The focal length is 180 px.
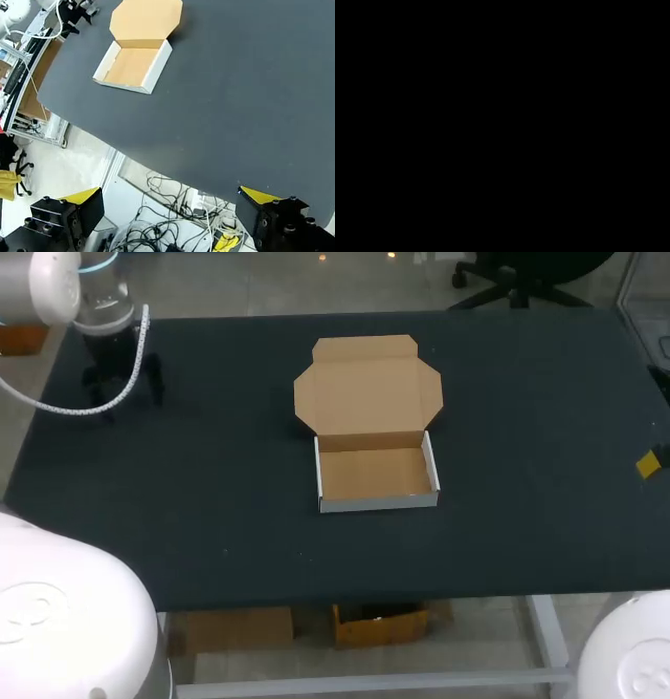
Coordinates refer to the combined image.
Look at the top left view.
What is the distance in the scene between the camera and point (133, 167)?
125.5 centimetres

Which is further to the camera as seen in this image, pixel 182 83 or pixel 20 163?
pixel 20 163

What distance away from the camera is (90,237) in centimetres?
88.8

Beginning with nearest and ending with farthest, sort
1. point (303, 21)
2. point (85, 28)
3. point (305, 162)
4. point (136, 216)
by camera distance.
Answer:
point (305, 162) → point (303, 21) → point (85, 28) → point (136, 216)

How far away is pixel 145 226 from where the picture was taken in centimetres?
100.0

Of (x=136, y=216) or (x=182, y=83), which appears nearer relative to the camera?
(x=182, y=83)

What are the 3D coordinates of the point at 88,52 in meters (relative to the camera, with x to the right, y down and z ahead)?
(-0.310, -0.285, 0.629)

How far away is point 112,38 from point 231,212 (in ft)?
3.396

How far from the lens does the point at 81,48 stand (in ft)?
2.208

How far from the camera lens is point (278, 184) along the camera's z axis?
0.869ft

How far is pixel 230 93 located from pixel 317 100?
191 mm

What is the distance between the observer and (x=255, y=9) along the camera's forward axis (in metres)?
0.383

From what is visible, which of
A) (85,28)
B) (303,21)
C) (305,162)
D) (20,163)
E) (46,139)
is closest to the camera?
(305,162)

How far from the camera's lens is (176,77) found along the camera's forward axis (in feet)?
1.368

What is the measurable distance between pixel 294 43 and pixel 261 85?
15.4 centimetres

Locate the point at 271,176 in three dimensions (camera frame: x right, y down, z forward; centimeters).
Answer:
(18.2, 8.8, 27.4)

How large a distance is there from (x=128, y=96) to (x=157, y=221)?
84.4cm

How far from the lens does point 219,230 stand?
87.8cm

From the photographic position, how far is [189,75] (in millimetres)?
404

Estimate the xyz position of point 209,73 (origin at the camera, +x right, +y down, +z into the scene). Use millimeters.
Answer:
(93, -115, 384)

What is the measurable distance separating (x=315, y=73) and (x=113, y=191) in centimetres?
127.5

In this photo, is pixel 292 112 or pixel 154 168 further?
pixel 154 168

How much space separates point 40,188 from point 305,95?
2.470 metres
